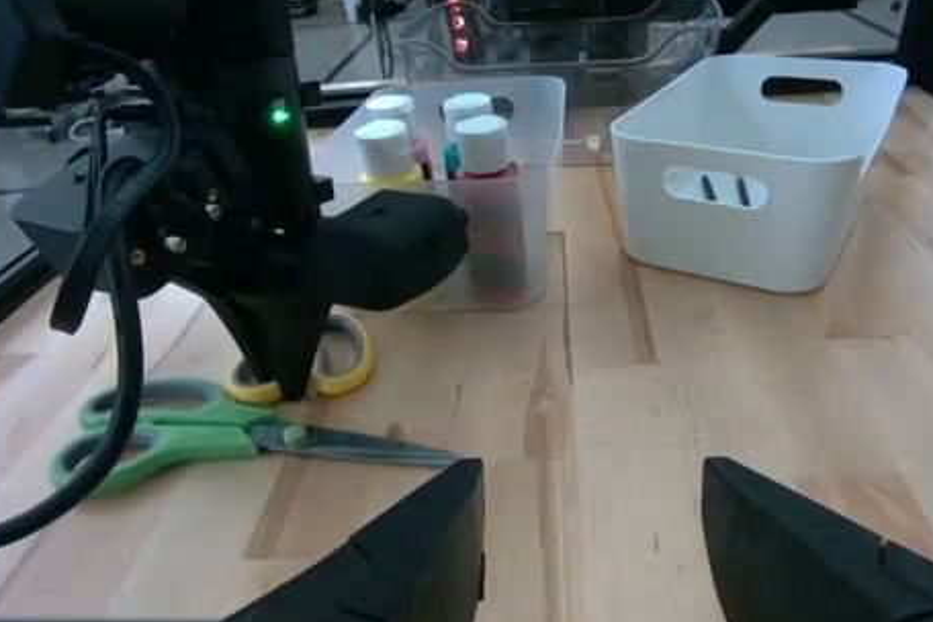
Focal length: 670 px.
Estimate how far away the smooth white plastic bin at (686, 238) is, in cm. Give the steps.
Real span ≈ 12.8 cm
Edges: (616, 162), (861, 180)
Span in pixels = √((861 − 616)² + (180 − 162)²) = 246 px
Depth = focal length × real span / span in pixels = 670 × 12.8 / 246 = 34.9 cm
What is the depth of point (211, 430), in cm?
30.6
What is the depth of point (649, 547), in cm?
24.8
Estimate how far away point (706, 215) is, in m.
0.37
